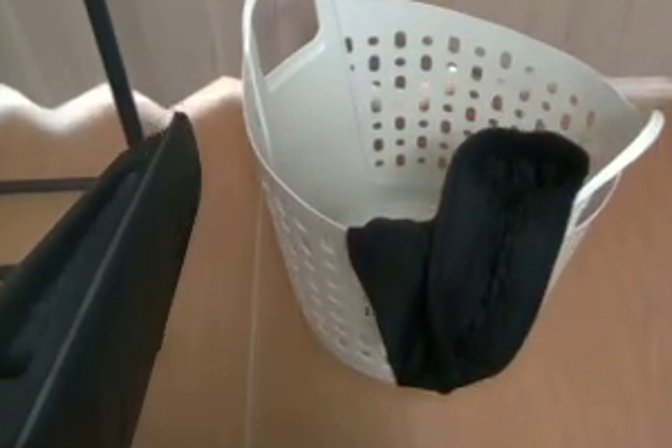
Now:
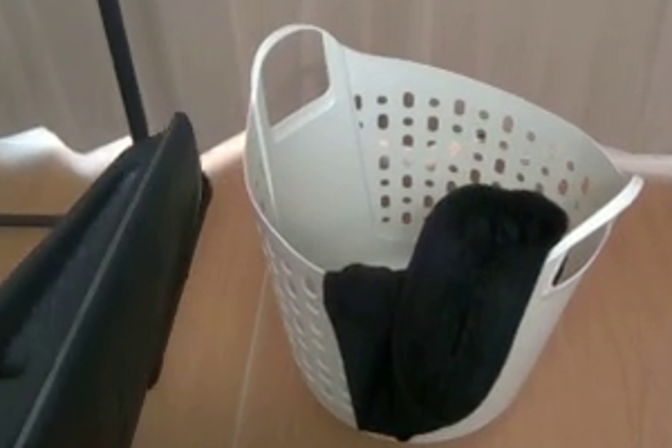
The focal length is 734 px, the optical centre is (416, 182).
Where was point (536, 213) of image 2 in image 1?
[553, 153]
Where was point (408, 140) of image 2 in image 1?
[401, 81]
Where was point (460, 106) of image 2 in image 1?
[454, 43]
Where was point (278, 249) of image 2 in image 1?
[291, 207]
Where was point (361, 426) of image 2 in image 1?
[400, 383]
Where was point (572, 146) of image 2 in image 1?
[575, 80]
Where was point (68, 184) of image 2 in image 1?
[36, 143]
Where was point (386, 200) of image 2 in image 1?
[379, 143]
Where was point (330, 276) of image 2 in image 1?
[353, 232]
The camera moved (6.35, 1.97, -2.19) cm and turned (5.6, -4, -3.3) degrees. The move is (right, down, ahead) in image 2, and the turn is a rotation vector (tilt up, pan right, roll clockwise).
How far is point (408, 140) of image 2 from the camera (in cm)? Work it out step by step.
Match in image 1: (401, 81)
Lens distortion: small
Corrected for the turn = (401, 81) rotated by (-5.6, 4, 3.3) degrees = (456, 154)
Parallax in x = 456 - 408 = 48 px
Pixels from centre = 456 - 416 = 40 px
Depth = (focal length · move right - pixels from centre · move ahead) / parallax = (734 · 6.35 - 40 · (-2.19)) / 48 = (4660.9 - (-87.6)) / 48 = 4748.5 / 48 = 98.9 cm
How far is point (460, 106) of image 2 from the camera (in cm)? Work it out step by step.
Match in image 1: (454, 43)
Lens distortion: small
Corrected for the turn = (454, 43) rotated by (-5.6, 4, 3.3) degrees = (511, 119)
Parallax in x = 511 - 460 = 51 px
Pixels from centre = 511 - 416 = 95 px
Depth = (focal length · move right - pixels from centre · move ahead) / parallax = (734 · 6.35 - 95 · (-2.19)) / 51 = (4660.9 - (-208.05)) / 51 = 4868.95 / 51 = 95.5 cm
